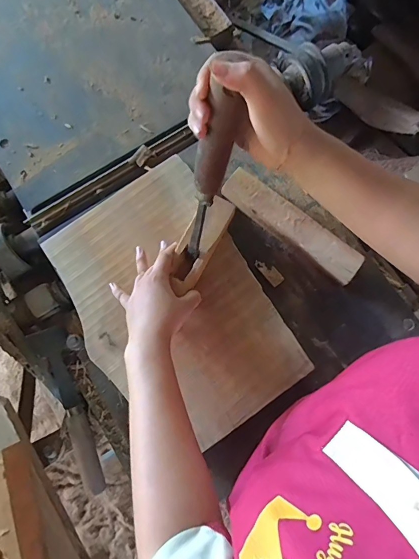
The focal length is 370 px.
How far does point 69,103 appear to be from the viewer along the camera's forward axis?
595 mm

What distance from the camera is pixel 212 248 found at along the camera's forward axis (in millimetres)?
482

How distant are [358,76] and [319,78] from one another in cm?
69.3

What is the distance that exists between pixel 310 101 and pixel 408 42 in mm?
1004

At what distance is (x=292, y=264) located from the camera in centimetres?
53.4

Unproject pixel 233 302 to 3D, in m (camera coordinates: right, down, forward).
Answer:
(0.034, 0.032, 0.499)

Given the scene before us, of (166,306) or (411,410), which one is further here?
(166,306)

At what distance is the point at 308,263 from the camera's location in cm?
53.3

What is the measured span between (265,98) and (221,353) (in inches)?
12.46

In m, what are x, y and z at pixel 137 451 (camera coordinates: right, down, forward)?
(-0.066, 0.158, 0.339)

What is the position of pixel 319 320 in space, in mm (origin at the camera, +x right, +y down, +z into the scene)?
(157, 58, 522)

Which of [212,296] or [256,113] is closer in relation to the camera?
[256,113]

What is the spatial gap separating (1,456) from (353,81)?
1.276 meters

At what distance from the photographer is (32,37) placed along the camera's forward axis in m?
0.622

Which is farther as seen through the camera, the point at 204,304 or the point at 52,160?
the point at 52,160

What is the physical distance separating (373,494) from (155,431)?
0.670ft

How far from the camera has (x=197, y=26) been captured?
24.62 inches

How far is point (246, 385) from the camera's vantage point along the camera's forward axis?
0.478 metres

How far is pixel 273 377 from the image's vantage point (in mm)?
480

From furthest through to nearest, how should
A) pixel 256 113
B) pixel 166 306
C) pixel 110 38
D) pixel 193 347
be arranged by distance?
pixel 110 38
pixel 193 347
pixel 166 306
pixel 256 113

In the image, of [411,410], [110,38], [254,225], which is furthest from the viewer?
[110,38]

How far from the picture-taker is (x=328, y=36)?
1254mm

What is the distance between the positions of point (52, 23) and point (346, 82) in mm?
870
